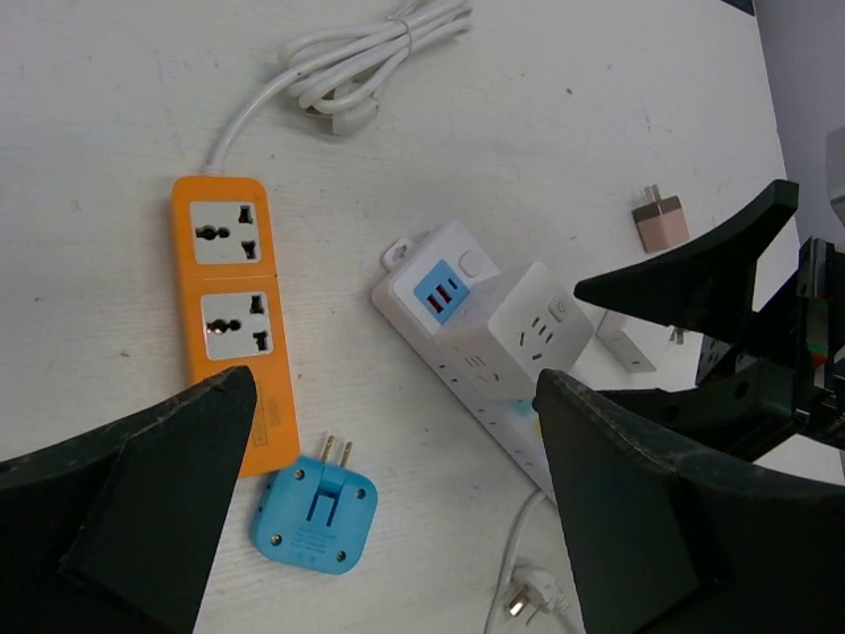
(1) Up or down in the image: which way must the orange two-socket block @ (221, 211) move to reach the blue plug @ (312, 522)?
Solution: down
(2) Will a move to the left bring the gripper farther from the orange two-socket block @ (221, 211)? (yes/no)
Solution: no
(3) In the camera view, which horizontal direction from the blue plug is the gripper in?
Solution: right
